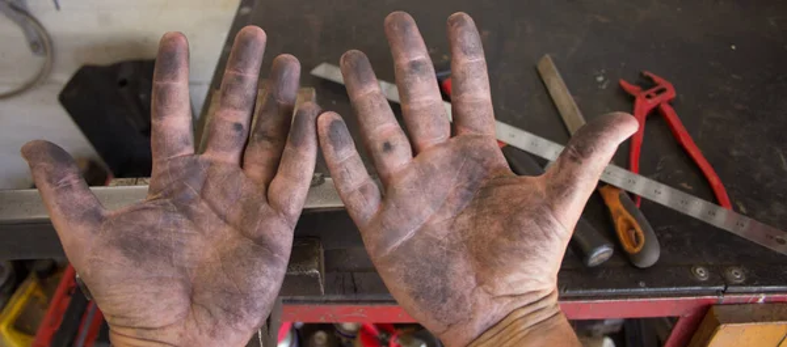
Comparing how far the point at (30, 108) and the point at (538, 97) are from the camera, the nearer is the point at (538, 97).
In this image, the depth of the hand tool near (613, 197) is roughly 70.8cm.
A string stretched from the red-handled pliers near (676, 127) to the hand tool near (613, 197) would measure 14.1cm.
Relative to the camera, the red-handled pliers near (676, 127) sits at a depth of 78.3cm.
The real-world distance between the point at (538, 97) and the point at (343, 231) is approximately 33.6cm.
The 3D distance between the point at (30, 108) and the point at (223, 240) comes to 73.1cm.
